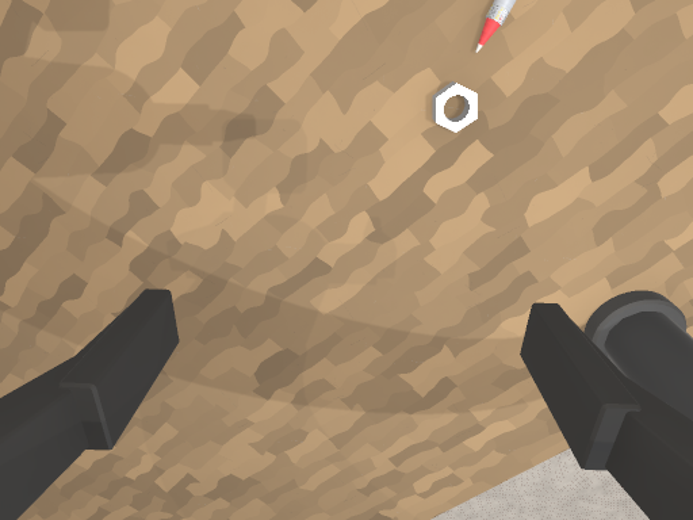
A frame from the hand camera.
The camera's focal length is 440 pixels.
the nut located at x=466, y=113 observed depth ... 34.7 centimetres
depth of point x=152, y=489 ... 58.9 centimetres
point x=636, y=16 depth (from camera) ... 32.4 centimetres
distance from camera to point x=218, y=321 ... 45.9 centimetres
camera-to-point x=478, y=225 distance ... 40.3 centimetres
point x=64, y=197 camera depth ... 39.9 centimetres
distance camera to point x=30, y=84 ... 35.5 centimetres
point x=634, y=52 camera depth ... 33.5 centimetres
